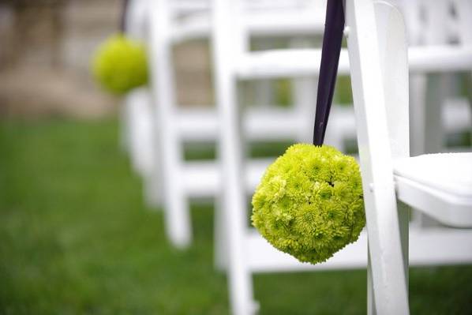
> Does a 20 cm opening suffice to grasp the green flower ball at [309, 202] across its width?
Yes
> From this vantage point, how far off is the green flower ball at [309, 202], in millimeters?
1206 mm
